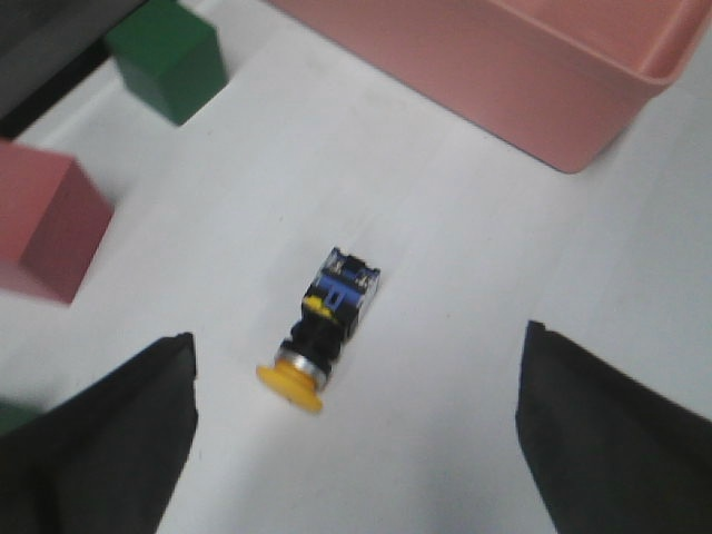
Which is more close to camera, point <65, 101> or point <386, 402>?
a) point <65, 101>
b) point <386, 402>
b)
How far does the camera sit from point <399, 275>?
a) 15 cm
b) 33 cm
b)
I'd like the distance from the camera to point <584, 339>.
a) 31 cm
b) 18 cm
a)
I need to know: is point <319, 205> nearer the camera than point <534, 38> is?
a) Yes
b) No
b)
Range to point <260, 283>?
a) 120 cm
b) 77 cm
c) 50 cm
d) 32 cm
d)
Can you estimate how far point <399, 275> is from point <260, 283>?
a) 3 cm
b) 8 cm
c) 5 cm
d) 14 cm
b)
